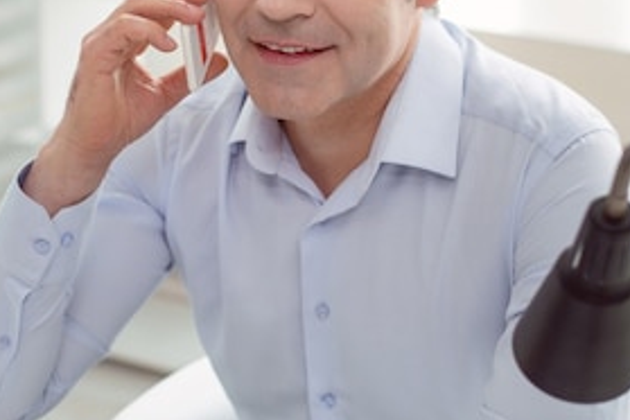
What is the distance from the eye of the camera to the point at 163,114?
1902 mm

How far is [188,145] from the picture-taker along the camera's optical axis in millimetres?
1949

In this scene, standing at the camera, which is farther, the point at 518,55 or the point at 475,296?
the point at 518,55

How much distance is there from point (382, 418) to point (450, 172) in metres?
0.25

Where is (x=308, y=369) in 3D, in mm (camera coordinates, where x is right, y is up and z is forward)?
(-7, -154, 1857)

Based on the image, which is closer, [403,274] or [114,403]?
[403,274]

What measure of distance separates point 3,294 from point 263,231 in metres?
0.26

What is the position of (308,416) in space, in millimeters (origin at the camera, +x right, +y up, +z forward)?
(-7, -206, 1908)

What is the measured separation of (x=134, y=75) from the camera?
1889 mm

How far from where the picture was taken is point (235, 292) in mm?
1899

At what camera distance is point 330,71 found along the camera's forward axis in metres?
1.80

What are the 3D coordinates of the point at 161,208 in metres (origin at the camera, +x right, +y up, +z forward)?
(-0.16, 0.00, 1.96)

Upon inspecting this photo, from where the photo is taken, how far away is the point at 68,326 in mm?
1936

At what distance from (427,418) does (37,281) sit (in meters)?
0.40

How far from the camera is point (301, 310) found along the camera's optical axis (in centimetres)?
186

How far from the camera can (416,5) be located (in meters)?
1.88

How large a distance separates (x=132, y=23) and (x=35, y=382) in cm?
36

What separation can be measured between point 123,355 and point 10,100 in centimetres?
55

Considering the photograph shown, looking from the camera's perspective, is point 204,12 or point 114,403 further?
point 114,403

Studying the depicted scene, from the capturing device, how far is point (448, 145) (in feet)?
5.98

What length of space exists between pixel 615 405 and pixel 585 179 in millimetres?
228
